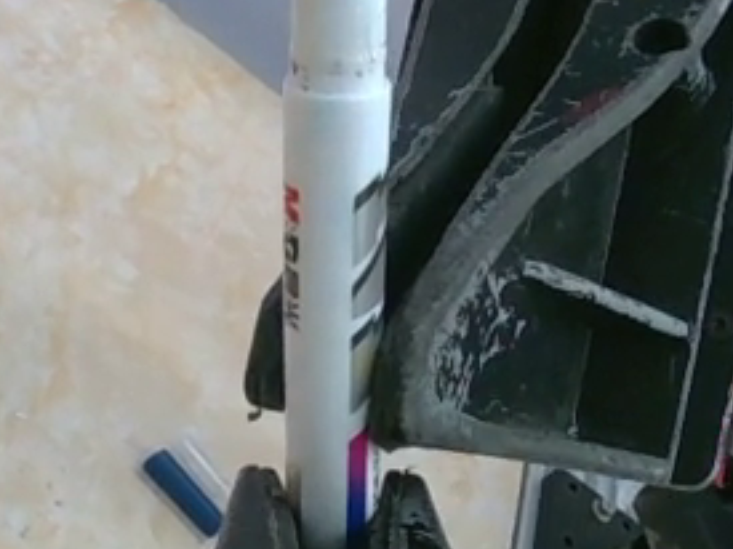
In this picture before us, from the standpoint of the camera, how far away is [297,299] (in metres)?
0.110

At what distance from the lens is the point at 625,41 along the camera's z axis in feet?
0.553

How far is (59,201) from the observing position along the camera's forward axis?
1.755 ft

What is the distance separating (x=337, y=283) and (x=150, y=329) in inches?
16.77

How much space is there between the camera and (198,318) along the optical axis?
548mm

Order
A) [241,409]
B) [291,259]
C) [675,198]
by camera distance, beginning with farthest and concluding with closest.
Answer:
[241,409] > [675,198] > [291,259]

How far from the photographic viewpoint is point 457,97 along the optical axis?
6.46 inches

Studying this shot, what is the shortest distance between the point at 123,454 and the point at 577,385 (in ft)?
1.087

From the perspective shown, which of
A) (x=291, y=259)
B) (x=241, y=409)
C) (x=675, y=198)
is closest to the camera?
(x=291, y=259)

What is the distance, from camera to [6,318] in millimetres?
475

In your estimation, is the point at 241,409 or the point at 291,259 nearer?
the point at 291,259

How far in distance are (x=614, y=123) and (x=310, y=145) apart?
0.213 feet

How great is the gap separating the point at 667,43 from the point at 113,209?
417 mm

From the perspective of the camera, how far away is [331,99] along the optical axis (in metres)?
0.102

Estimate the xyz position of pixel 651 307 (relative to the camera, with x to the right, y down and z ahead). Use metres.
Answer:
(0.044, 0.005, 0.181)

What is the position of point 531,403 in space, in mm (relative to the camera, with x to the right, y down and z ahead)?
(22, 18, 156)

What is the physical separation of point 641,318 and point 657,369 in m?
0.012

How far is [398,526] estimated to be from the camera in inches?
4.60

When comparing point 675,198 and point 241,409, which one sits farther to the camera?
point 241,409

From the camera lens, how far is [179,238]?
572mm

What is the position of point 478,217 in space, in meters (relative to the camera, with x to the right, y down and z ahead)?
(0.013, -0.006, 0.134)

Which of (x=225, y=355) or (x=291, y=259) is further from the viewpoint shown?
(x=225, y=355)

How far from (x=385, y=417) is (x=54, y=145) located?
470 millimetres
